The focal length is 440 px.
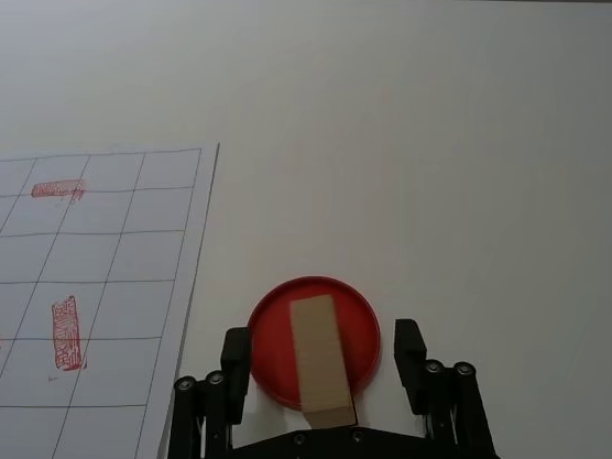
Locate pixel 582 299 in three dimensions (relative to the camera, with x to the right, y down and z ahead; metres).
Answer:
(0.140, 0.036, 0.216)

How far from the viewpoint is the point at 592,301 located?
21.6cm

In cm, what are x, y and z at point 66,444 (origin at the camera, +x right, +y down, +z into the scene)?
(-10.7, 9.6, 19.4)

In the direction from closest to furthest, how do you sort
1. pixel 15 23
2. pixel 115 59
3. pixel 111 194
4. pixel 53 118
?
pixel 111 194 < pixel 53 118 < pixel 115 59 < pixel 15 23

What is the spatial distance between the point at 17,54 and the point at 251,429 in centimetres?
37.7

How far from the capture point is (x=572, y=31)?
0.329m

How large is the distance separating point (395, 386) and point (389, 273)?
0.060m

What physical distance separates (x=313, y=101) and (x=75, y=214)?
0.176m

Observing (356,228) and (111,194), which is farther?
(111,194)

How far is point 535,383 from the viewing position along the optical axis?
0.195 meters

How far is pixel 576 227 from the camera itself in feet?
0.790

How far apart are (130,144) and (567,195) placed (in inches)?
11.19

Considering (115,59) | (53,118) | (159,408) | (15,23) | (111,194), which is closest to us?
(159,408)

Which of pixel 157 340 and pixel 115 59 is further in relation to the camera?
pixel 115 59

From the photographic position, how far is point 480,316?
21.5 centimetres

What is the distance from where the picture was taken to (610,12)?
1.103 ft

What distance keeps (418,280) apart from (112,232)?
18.0 centimetres

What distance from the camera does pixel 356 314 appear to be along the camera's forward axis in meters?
0.213

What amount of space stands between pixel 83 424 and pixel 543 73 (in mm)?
358

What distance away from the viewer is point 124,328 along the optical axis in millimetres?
224

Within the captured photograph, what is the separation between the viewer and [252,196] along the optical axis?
269mm

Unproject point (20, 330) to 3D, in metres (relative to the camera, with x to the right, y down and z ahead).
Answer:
(-0.150, 0.053, 0.227)
